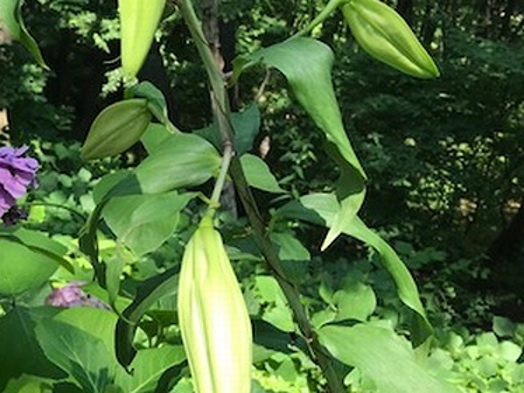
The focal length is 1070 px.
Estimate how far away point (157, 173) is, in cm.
58.4
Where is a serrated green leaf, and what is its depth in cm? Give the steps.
Position in the image: (81, 347)
Endpoints: (58, 310), (107, 389)
Apparent size = √((107 − 58)² + (389 − 310)²) = 93 px
Physical size ≈ 7.4 cm
Depth = focal length × physical size / apparent size = 1070 × 7.4 / 93 = 85.1 cm
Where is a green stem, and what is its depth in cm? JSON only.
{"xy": [248, 194], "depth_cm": 58.3}
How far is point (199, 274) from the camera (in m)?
0.502
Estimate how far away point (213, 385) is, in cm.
48.8
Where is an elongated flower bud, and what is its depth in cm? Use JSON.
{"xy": [217, 348], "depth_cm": 49.0}
